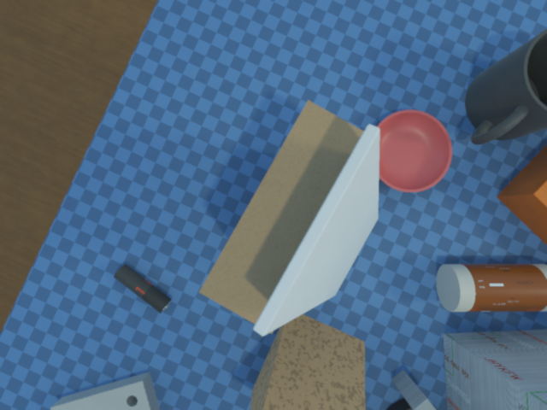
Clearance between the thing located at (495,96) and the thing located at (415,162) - 1.8 cm
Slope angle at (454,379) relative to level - 90°
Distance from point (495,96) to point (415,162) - 9.6 cm
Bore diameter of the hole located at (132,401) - 1.2 cm
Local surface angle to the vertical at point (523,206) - 0°
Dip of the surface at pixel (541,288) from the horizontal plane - 11°
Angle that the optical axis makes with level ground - 89°
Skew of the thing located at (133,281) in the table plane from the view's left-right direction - 37°
